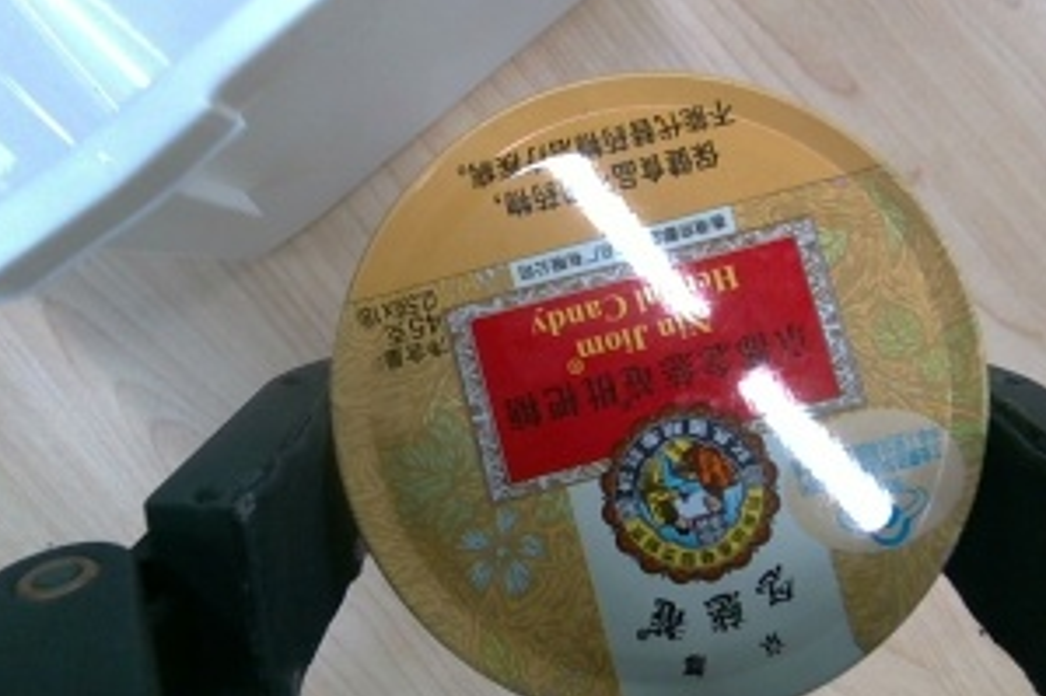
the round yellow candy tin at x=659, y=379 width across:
6.3 centimeters
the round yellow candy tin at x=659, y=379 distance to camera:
7.3 centimeters
